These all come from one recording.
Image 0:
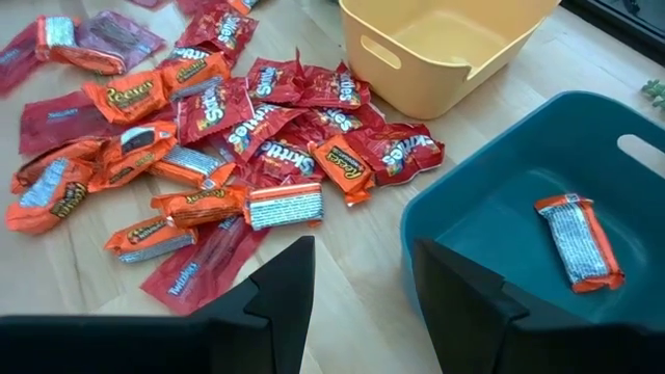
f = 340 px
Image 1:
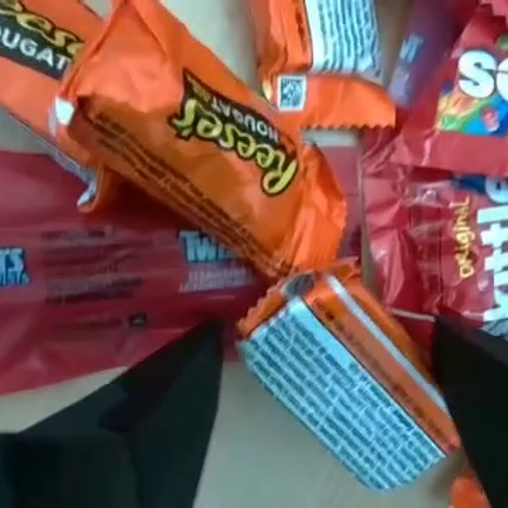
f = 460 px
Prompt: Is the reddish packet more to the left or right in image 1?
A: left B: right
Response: A

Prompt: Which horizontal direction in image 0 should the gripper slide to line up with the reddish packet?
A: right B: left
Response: B

